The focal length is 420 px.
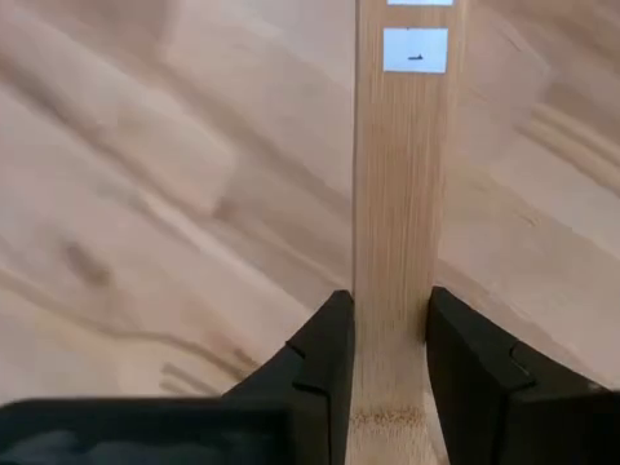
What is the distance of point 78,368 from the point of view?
27.2 cm

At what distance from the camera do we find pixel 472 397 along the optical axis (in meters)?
0.068

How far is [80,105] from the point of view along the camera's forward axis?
0.680 ft

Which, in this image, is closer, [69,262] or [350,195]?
[350,195]

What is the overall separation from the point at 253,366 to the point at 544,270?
140 millimetres

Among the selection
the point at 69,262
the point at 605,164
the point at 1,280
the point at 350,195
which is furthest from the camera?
the point at 1,280

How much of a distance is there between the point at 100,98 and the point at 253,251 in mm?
101

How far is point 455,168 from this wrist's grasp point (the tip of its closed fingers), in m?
0.060

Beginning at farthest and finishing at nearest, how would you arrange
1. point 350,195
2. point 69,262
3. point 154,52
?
1. point 69,262
2. point 154,52
3. point 350,195

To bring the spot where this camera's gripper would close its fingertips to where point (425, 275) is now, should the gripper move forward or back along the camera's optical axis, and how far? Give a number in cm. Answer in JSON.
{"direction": "back", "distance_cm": 1.9}

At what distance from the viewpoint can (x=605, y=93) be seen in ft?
0.381

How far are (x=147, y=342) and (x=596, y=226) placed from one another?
22.0 centimetres

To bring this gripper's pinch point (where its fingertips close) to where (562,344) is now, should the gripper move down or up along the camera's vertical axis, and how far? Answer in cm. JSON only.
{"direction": "down", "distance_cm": 2.2}

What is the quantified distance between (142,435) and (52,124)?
0.226 m

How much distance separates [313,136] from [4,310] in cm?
24.9

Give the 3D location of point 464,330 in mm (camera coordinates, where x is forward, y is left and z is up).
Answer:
(77, -29, -19)

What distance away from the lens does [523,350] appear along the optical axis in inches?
2.67

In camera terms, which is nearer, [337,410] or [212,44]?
[337,410]

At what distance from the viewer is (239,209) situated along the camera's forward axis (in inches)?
7.29

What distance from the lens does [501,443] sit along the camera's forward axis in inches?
2.30

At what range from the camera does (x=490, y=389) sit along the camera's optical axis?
61 mm

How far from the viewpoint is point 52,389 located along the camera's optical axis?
289 mm

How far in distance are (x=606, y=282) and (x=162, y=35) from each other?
19.2 centimetres

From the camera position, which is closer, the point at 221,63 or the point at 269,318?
the point at 221,63

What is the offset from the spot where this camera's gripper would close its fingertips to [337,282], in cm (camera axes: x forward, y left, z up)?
(6.7, 1.0, -0.2)

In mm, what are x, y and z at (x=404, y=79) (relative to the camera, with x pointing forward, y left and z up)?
(76, -18, 28)

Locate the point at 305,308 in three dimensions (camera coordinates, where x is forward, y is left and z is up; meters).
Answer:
(0.185, 0.001, -0.033)
